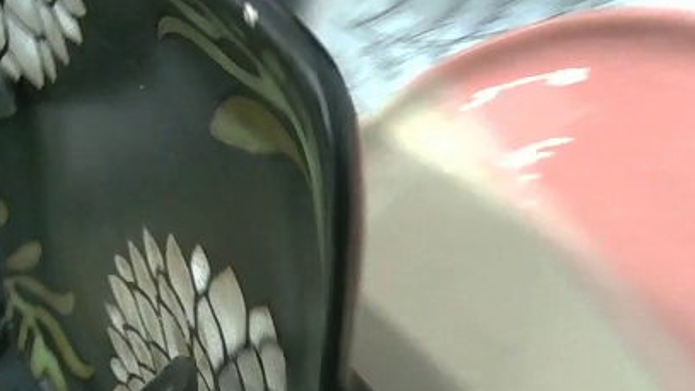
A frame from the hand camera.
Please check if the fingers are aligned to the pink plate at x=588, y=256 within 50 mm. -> no
